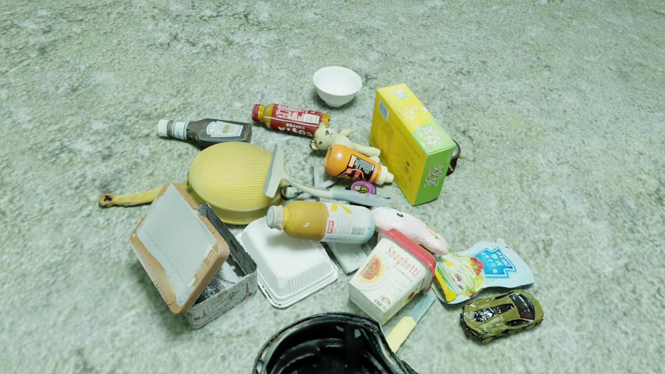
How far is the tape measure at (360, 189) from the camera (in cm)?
96.3
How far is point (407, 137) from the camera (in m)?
0.957
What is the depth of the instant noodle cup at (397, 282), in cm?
80.1
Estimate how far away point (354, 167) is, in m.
0.960
